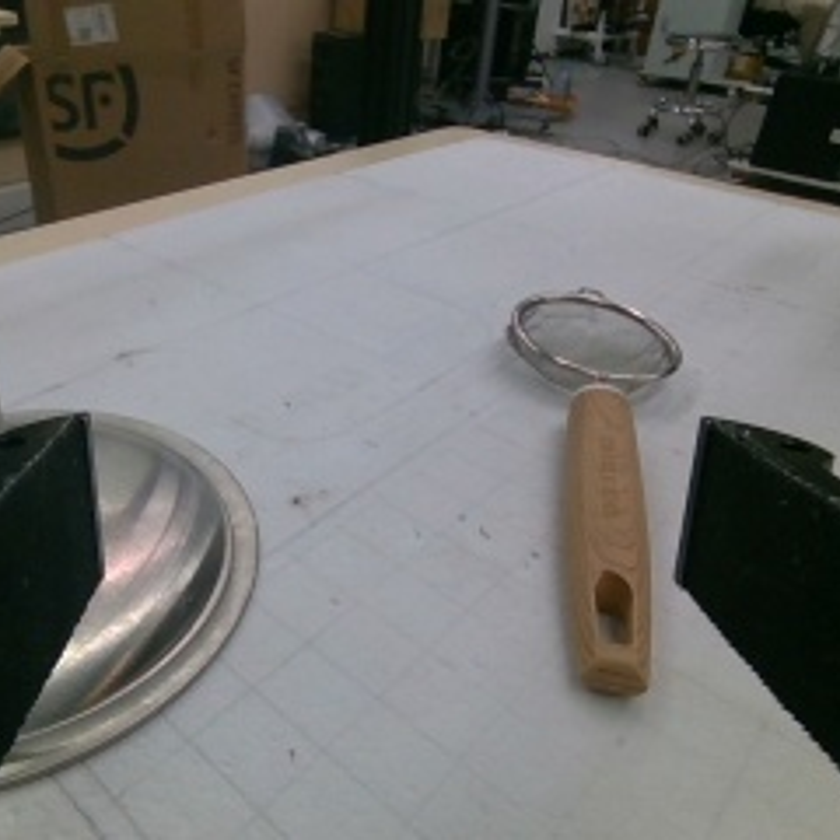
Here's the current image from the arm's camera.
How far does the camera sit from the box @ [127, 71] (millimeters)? around 1694mm
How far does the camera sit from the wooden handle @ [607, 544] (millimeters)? around 211mm
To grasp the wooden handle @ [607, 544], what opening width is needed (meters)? around 0.022m
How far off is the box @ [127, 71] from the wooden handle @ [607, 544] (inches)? around 69.5in
